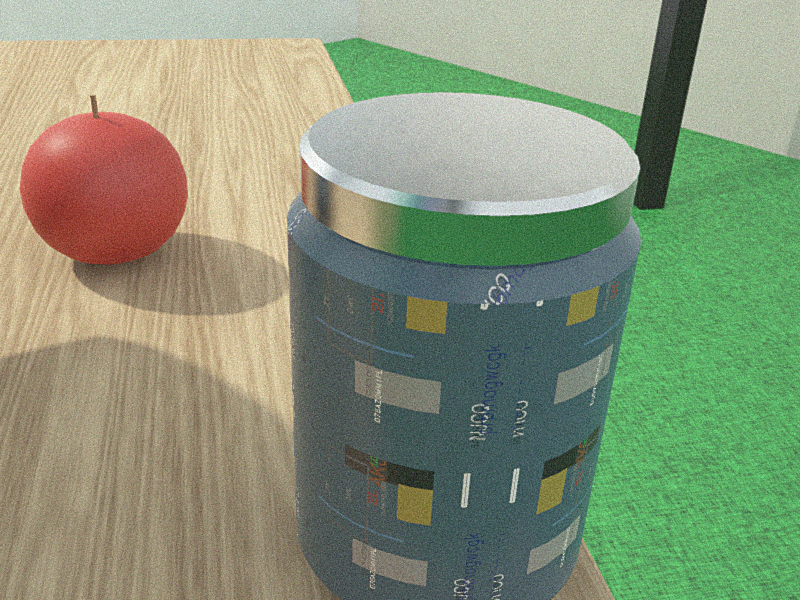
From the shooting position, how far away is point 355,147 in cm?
18.9

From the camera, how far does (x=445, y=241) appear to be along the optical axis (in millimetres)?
167

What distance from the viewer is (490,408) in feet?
0.60

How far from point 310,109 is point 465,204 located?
1.571 feet

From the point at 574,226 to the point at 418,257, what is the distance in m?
0.03

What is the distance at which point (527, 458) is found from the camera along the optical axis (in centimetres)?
19.4

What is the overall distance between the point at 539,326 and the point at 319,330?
0.164 feet

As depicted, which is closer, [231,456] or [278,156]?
[231,456]

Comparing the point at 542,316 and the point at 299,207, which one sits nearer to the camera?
the point at 542,316

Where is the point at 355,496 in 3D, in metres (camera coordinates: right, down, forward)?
(-0.011, 0.048, 0.205)

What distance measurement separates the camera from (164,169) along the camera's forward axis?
37.6cm

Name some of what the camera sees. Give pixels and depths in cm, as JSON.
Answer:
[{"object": "jar", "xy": [454, 341], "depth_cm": 17.4}]

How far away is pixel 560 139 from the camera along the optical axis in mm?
199

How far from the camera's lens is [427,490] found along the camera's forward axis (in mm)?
196

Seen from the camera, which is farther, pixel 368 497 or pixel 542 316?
pixel 368 497

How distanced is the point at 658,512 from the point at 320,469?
1.33 metres

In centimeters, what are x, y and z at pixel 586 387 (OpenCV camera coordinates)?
(4.3, 2.0, 19.4)

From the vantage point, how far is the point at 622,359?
182.1cm
